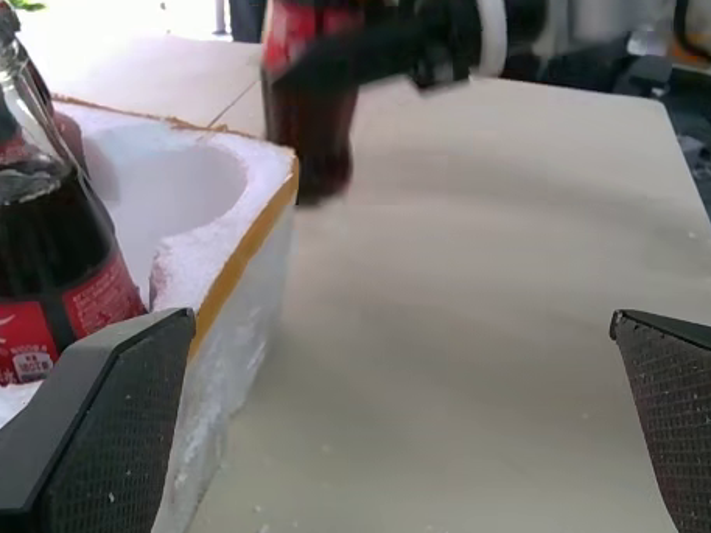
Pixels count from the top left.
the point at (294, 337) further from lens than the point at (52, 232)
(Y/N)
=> Y.
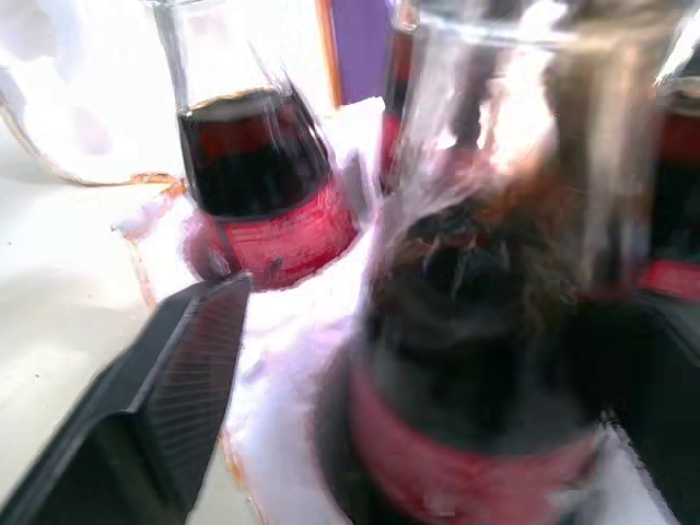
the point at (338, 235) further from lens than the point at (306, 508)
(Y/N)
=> Y.
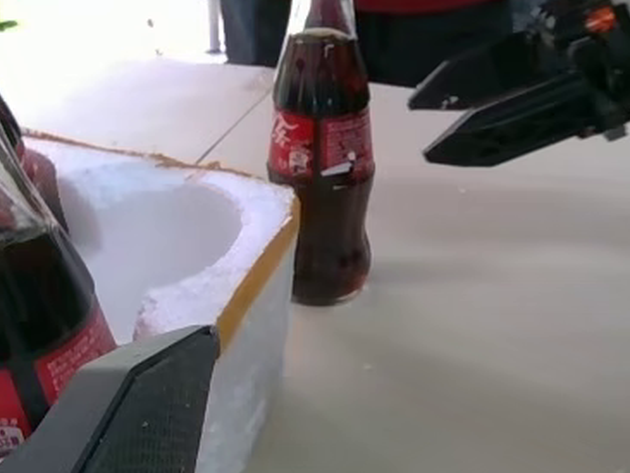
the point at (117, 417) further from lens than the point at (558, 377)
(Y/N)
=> N.
